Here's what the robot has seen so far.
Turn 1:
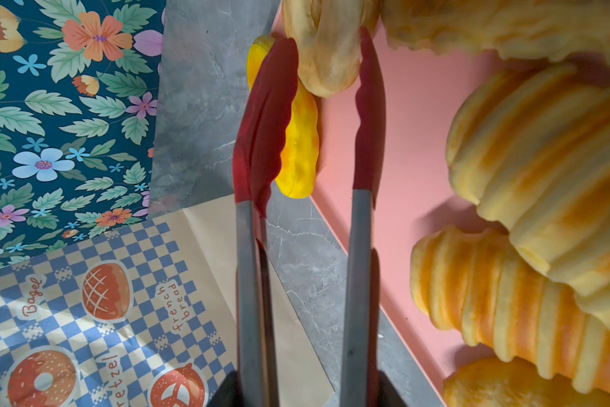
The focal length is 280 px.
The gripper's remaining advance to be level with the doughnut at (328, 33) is 11.8 centimetres.
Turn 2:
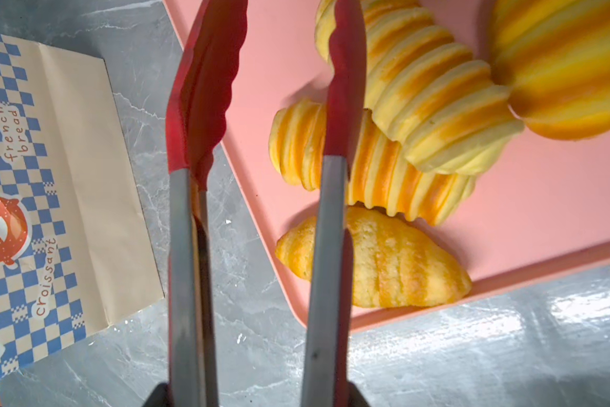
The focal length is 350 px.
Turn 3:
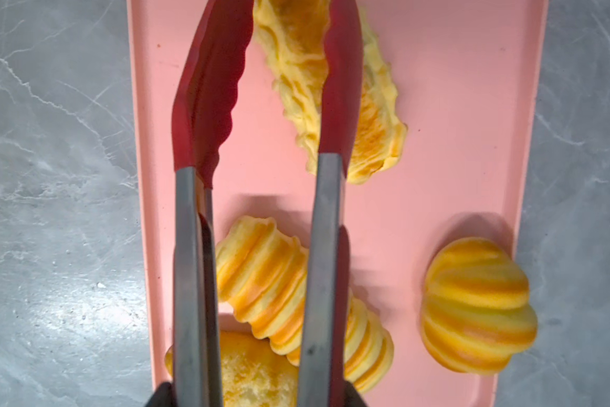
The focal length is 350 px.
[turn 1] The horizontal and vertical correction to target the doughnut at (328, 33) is 1.5 centimetres to the right and 10.3 centimetres up.
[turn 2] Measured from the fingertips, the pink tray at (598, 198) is 24.1 centimetres away.
